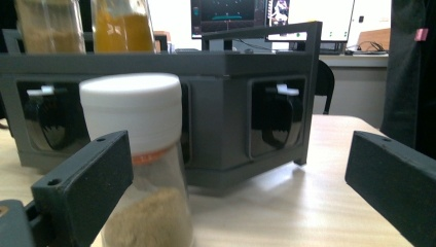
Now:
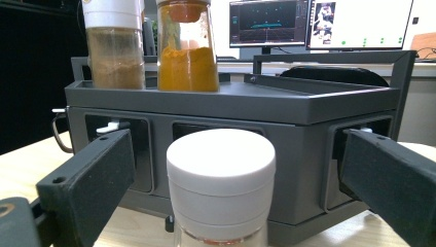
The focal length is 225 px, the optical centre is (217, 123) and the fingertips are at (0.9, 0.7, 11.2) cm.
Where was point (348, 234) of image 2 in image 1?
[277, 182]
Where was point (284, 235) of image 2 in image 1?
[214, 180]
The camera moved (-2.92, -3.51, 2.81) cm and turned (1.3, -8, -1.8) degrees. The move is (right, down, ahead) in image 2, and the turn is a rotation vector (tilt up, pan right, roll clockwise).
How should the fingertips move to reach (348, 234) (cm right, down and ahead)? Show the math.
Match in image 1: (277, 182)
Lens distortion: small
Without the rotation = (277, 182) rotated by (-1.3, 8, 1.8) degrees = (311, 193)
Disparity in y = 193 − 234 = -41 px
Pixels from centre = 193 − 123 = 70 px
Depth = (focal length × move down − pixels from centre × move ahead) ÷ disparity = (225 × (-3.51) − 70 × 2.81) ÷ (-41) = (-789.75 − 196.7) ÷ (-41) = -986.45 ÷ (-41) = 24.1 cm
Right of the camera = (x − centre x) × depth ÷ focal length = (348 − 217) × 24.1 ÷ 225 = 14.0 cm
Down from the camera = (y − centre y) × depth ÷ focal length = (234 − 123) × 24.1 ÷ 225 = 11.9 cm
Offset = (right, down, depth) − fingertips = (14.0, 11.9, 24.1) − (0.9, 0.7, 11.2) = (13.1, 11.2, 12.9) cm
Would the fingertips close on that exact spot? no
